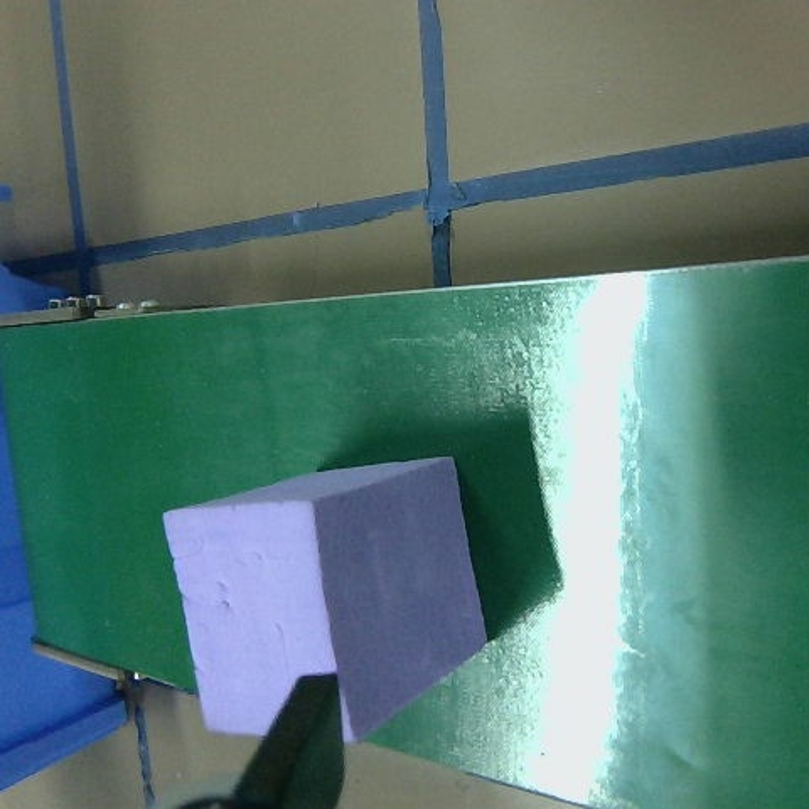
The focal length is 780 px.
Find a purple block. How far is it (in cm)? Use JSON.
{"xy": [337, 572], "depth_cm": 19.1}
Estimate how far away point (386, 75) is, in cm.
31.0
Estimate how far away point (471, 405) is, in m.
0.23
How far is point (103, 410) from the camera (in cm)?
31.8
